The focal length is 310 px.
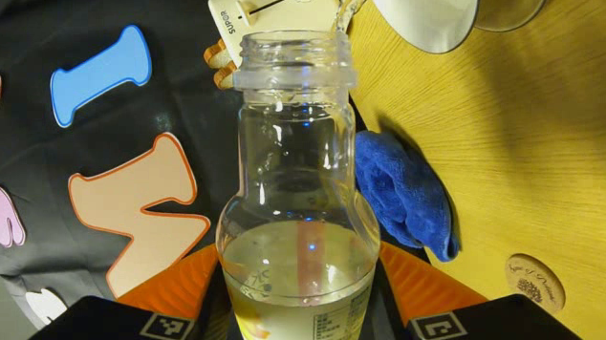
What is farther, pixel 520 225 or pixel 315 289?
pixel 520 225

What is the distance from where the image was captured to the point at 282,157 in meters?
0.092

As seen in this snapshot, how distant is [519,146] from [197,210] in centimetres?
47.3

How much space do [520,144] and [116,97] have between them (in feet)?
1.982

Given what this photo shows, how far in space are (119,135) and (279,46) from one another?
1.716ft

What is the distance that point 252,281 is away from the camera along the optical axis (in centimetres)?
9.9

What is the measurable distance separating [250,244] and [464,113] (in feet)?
0.732

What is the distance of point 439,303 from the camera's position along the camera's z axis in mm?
90

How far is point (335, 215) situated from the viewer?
100 mm

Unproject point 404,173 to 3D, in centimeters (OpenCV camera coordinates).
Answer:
(11.8, 0.7, 34.2)

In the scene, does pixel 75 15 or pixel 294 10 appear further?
pixel 75 15

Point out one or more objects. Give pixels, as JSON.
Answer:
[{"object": "table", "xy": [598, 130]}, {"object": "water bottle", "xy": [298, 216]}]

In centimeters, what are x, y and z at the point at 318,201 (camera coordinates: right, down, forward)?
(0.5, 1.1, 9.8)

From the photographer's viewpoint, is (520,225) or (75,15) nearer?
(520,225)

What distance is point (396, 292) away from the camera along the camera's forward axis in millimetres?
102

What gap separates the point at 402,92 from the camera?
32.9cm

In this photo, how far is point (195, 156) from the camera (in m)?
0.501

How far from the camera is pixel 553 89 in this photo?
12.6 centimetres
